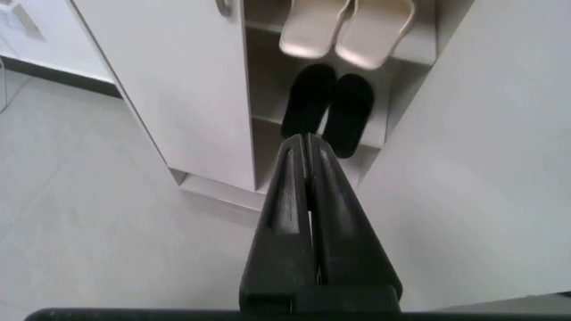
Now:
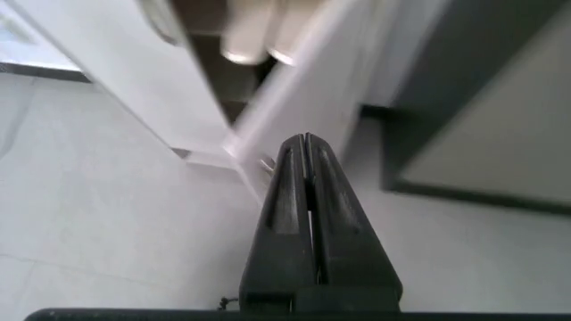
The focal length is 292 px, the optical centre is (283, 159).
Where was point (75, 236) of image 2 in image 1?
[27, 258]
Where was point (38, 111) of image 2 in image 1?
[24, 112]
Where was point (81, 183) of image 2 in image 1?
[52, 195]
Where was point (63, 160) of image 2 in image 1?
[37, 168]
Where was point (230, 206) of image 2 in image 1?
[224, 241]
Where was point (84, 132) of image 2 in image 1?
[70, 140]
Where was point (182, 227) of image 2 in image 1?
[163, 260]
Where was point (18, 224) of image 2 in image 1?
out of view
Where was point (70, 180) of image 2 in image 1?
[40, 190]
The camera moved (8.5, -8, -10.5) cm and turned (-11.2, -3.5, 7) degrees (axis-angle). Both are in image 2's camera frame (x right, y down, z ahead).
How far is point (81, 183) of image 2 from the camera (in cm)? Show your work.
Same point in image 1: (52, 195)
Lens distortion: small
With the camera's turn undone = (52, 195) rotated by (11.2, 3.5, -7) degrees = (85, 163)
Parallax in y = 163 - 183 = -20 px
Pixels from centre = 163 - 159 = 4 px
Depth = (focal length * move down - pixels from centre * move ahead) / parallax = (292 * (-8) - 4 * (-10.5)) / (-20) = (-2336 - (-42)) / (-20) = -2294 / (-20) = 114.7 cm
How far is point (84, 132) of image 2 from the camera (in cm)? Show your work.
Same point in image 1: (70, 140)
Lens distortion: small
With the camera's turn undone = (70, 140) rotated by (11.2, 3.5, -7) degrees = (88, 108)
Parallax in y = 108 - 132 = -24 px
Pixels from centre = 108 - 159 = -51 px
Depth = (focal length * move down - pixels from centre * move ahead) / parallax = (292 * (-8) - (-51) * (-10.5)) / (-24) = (-2336 - 535.5) / (-24) = -2871.5 / (-24) = 119.6 cm
